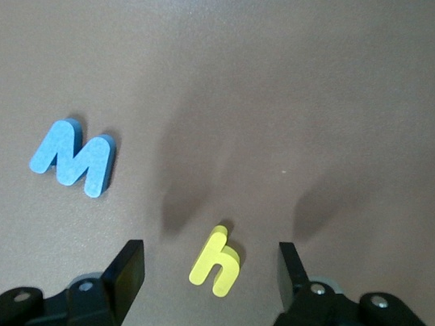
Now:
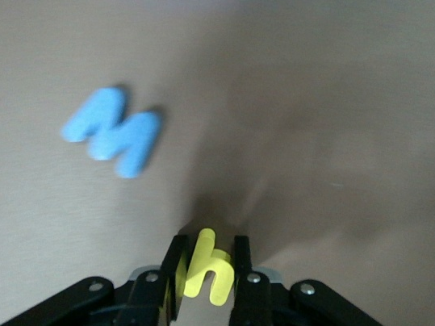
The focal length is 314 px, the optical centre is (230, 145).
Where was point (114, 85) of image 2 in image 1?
[69, 117]
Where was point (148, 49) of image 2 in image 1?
[94, 79]
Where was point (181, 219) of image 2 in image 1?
[151, 227]
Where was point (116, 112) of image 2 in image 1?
[74, 140]
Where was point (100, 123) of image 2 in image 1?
[61, 153]
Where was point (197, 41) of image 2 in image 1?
[137, 65]
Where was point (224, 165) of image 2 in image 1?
[181, 172]
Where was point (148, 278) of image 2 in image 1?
on the gripper
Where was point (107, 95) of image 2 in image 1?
[63, 126]
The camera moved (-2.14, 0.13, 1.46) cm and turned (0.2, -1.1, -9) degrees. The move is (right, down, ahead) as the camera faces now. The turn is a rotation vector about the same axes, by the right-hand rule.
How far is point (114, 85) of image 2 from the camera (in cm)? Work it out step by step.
In image 1: (69, 117)
Lens distortion: small
Corrected for the turn = (69, 117) rotated by (-0.2, 1.1, 9) degrees = (83, 94)
Shift in x = 83 - 114 = -31 px
Pixels from centre = 83 - 230 = -147 px
Depth = (focal length * move right - pixels from centre * move ahead) / shift = (314 * (-2.14) - (-147) * 1.46) / (-31) = (-671.96 - (-214.62)) / (-31) = -457.34 / (-31) = 14.8 cm
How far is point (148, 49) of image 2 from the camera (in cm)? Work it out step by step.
In image 1: (94, 79)
Lens distortion: small
Corrected for the turn = (94, 79) rotated by (-0.2, 1.1, 9) degrees = (113, 61)
Shift in x = 113 - 148 = -35 px
Pixels from centre = 113 - 230 = -117 px
Depth = (focal length * move right - pixels from centre * move ahead) / shift = (314 * (-2.14) - (-117) * 1.46) / (-35) = (-671.96 - (-170.82)) / (-35) = -501.14 / (-35) = 14.3 cm
